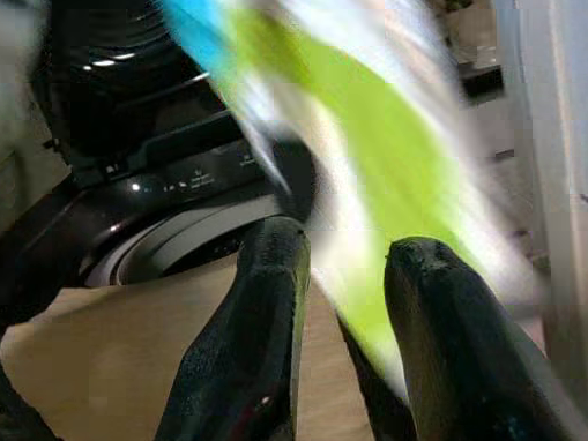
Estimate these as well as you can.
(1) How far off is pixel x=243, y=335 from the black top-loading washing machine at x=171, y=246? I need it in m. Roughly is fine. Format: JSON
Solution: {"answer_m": 0.84}
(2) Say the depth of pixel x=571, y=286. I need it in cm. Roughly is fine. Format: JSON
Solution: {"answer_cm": 36}
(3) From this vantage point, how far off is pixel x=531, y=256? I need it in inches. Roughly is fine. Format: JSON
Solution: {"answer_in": 15}
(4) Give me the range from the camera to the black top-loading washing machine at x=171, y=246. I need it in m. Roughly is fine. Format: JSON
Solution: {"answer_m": 0.87}
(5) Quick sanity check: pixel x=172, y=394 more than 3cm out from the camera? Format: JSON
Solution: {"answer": true}
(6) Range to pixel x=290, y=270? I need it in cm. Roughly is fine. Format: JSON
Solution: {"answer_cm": 8}
